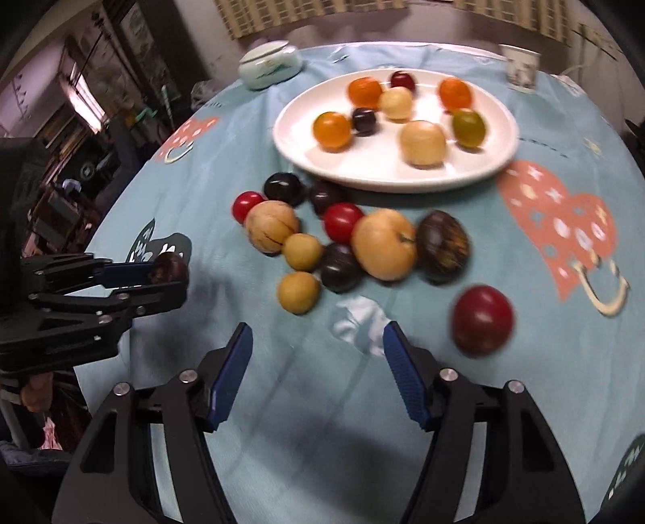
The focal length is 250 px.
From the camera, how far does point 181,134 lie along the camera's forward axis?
0.39m

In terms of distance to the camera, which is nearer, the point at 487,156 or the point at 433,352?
the point at 433,352

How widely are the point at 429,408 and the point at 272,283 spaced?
0.14m

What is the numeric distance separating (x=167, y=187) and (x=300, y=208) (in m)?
0.23

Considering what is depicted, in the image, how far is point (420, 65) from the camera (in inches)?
12.48

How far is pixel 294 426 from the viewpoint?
12.5cm

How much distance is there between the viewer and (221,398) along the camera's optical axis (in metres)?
0.07

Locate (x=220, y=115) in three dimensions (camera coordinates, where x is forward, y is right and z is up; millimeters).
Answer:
(383, -187, 280)

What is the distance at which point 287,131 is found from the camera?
0.24 m

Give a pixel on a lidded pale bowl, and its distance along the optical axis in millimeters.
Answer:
(269, 67), 361 millimeters

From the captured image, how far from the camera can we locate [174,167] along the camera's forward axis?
32.5 centimetres

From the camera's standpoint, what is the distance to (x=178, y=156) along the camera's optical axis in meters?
0.34

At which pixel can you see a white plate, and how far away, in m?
[496, 161], 0.137 m

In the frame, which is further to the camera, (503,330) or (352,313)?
(352,313)

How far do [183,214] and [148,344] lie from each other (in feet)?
0.49

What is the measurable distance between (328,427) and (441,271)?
112 millimetres

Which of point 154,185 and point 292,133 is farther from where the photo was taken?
point 154,185

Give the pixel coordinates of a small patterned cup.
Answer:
(521, 69)

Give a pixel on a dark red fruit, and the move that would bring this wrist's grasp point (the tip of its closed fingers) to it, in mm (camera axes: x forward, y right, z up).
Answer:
[482, 321], offset (-28, 80, 8)

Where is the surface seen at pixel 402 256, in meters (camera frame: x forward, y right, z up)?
(0.135, 0.047, 0.004)

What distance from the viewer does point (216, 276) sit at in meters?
0.20
